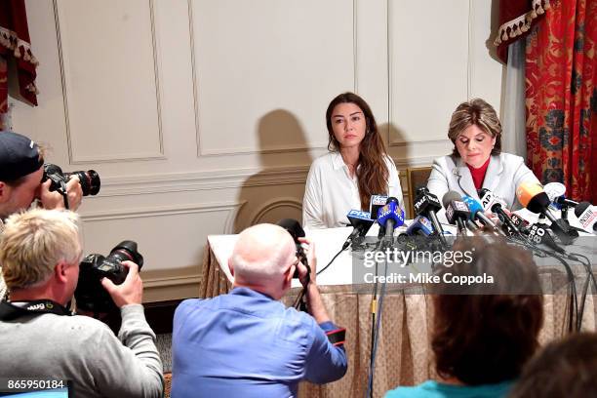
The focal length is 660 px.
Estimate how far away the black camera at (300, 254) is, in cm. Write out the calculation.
Edge pixels: (284, 218), (309, 280)
Physical span across the line of sight ≈ 20.5 cm
Span in pixels = √((309 − 284)² + (280 − 218)²) = 67 px
Distance from the camera = focal length × physical span ÷ span in pixels = 660 × 20.5 ÷ 67 = 201.9 cm
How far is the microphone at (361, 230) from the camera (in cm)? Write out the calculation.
Edge pixels: (355, 209), (355, 249)
Physical span across the line of sight ≈ 14.4 cm
Span in pixels = 249 − 209 = 40 px
Distance from the camera = focal length × physical span ÷ span in pixels = 660 × 14.4 ÷ 40 = 237.6 cm
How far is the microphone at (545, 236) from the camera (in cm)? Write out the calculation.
Edge pixels: (529, 235), (565, 250)
Physical span across the line of sight ≈ 13.1 cm
Span in pixels = √((565 − 529)² + (250 − 235)²) = 39 px
Distance from the camera = focal length × physical span ÷ span in pixels = 660 × 13.1 ÷ 39 = 221.7 cm
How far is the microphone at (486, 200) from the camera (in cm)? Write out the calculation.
Edge pixels: (480, 189), (491, 210)
Physical span across the line of sight ≈ 8.8 cm
Span in pixels = √((491 − 480)² + (210 − 189)²) = 24 px
Distance from the camera = focal length × physical span ÷ span in pixels = 660 × 8.8 ÷ 24 = 242.0 cm
